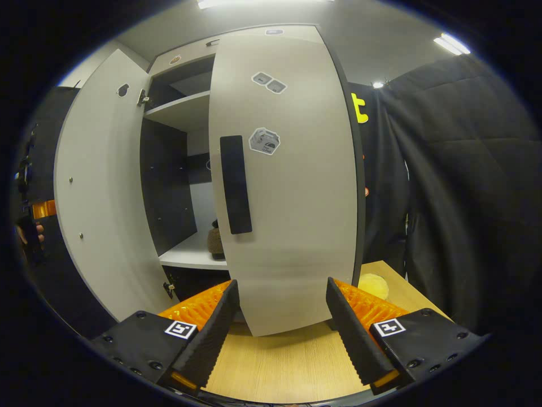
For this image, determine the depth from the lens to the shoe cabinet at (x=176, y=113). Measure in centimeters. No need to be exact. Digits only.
43

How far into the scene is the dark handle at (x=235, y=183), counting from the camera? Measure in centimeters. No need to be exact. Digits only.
25

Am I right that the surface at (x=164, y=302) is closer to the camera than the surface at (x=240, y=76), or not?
no

